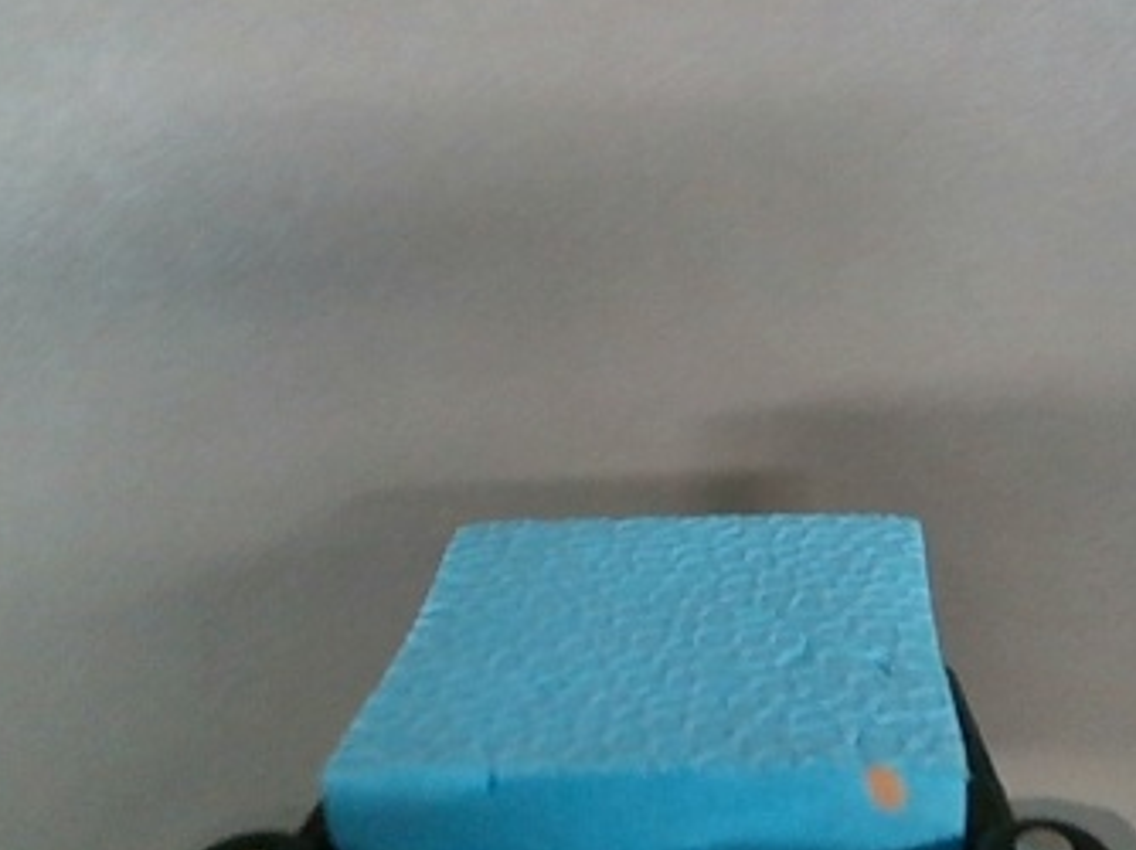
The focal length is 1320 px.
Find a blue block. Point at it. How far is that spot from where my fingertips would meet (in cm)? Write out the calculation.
Where the fingertips would meet: at (682, 719), depth ≈ 16.4 cm
Blue block: at (644, 793), depth ≈ 11.6 cm
Forward = object depth - fingertip depth = 11.6 - 16.4 = -4.8 cm
Right of the fingertips ≈ 0.0 cm
Down from the fingertips ≈ -1.1 cm
Total distance = sqrt(forward^2 + right^2 + down^2) = sqrt((-4.8)^2 + 0.0^2 + (-1.1)^2) = 4.9 cm
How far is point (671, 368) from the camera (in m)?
0.21
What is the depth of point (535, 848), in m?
0.12
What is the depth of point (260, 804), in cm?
22.5
